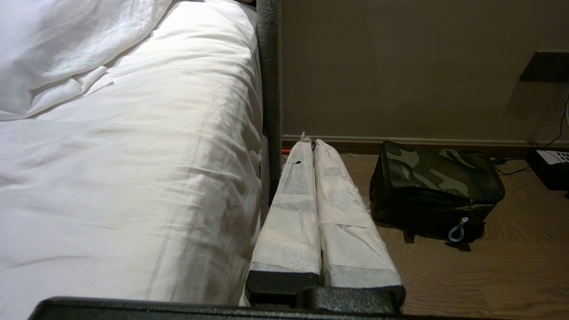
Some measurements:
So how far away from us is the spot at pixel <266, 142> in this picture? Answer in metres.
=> 0.700
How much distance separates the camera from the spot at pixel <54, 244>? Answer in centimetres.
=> 19.7
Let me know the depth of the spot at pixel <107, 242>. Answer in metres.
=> 0.202
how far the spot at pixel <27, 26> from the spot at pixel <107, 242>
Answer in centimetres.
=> 28.7
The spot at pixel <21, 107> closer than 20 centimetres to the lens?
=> No.
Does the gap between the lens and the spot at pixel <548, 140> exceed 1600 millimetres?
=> No.
